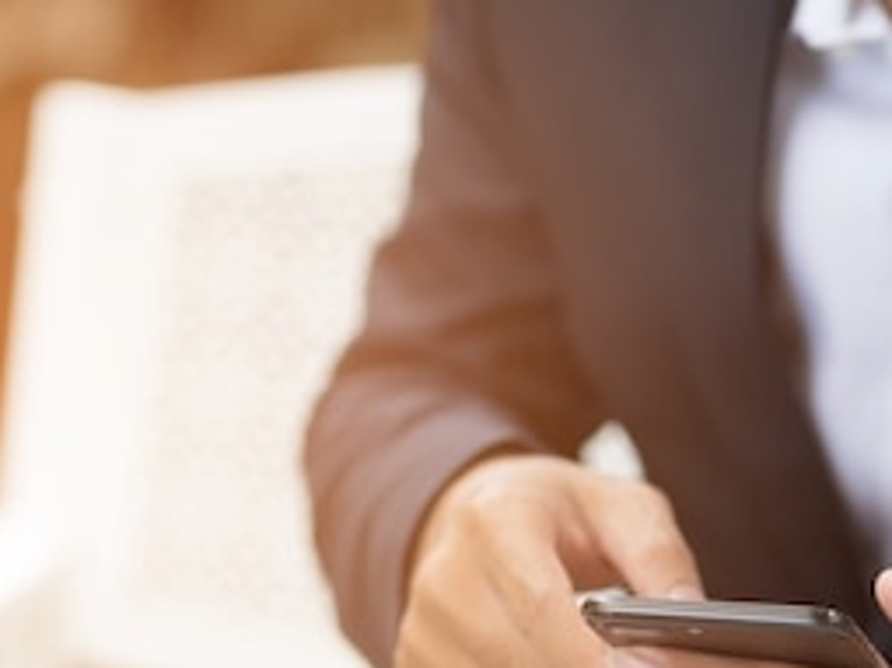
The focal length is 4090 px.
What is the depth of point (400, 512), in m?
2.227
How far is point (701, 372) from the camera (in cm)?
230.6
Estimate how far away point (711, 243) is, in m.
2.271
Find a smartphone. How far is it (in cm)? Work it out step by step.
Location: (736, 631)
Endpoints: (578, 606), (879, 652)
Span in the image = √((879 − 578)² + (652 − 606)²) = 304 px
True span ≈ 12.5 cm
Depth = focal length × true span ÷ span in the image = 4090 × 12.5 ÷ 304 = 168.2 cm
